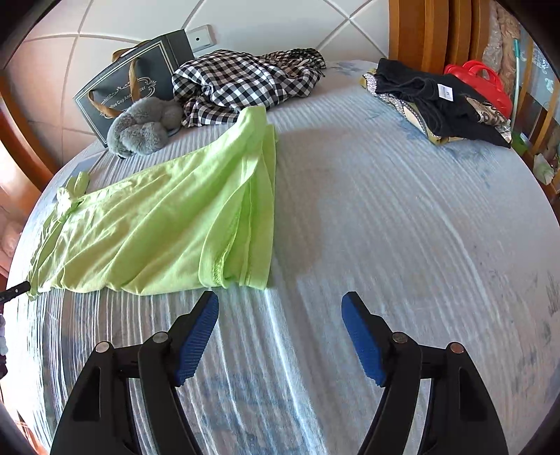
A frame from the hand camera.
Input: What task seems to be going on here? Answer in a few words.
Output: Folding or sorting laundry
Input: From the camera's point of view, is the surface at (236, 260) more than 3 inches away? Yes or no?
Output: Yes.
Input: Which is the more faraway one, the surface at (380, 100) or the surface at (424, 260)?
Output: The surface at (380, 100).
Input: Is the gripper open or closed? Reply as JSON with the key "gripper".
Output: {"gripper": "open"}
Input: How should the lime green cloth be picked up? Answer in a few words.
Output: Pinch an edge and lift gently
Input: So how far away from us is the black-and-white checked garment at (242, 84) in this picture? Round it. Say it as you would aloud.
Output: Ten inches.
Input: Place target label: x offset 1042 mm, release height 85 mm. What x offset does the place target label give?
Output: The label gives an x offset of 1042 mm.
